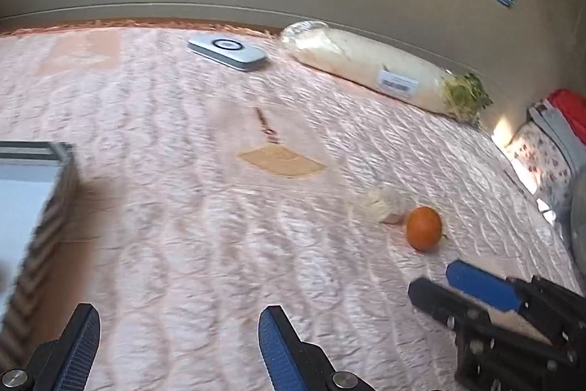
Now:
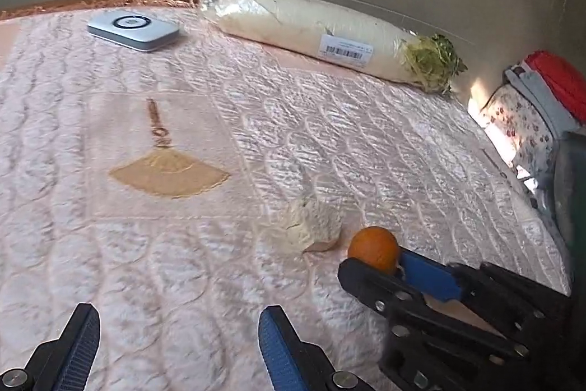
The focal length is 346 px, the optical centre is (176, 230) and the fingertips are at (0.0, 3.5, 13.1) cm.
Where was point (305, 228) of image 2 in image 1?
[384, 203]
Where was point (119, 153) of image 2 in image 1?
[241, 143]
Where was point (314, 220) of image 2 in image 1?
[388, 198]
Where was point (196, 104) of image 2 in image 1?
[291, 115]
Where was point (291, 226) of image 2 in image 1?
[371, 204]
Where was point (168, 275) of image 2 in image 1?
[294, 226]
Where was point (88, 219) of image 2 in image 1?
[228, 184]
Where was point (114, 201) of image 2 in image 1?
[245, 175]
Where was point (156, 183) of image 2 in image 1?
[274, 166]
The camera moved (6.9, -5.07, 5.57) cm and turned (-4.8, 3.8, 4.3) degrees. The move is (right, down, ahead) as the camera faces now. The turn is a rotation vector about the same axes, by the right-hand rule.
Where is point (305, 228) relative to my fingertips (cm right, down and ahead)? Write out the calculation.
Match in image 1: (384, 203)
Lens distortion: too large to triangulate
Estimated depth ≈ 18.2 cm
Right of the camera ≈ 7.1 cm
Down from the camera ≈ -0.2 cm
Offset = (right, down, depth) - fingertips = (7.1, -0.2, 18.2) - (0.0, 3.5, 13.1) = (7.1, -3.7, 5.1) cm
Between the fingers? no
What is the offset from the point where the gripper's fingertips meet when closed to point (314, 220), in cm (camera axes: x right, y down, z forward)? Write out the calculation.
Match in image 1: (388, 198)
Lens distortion: too large to triangulate
Estimated depth ≈ 18.4 cm
Right of the camera ≈ 7.7 cm
Down from the camera ≈ -0.6 cm
Offset = (right, down, depth) - fingertips = (7.7, -0.6, 18.4) - (0.0, 3.5, 13.1) = (7.7, -4.1, 5.3) cm
Between the fingers? no
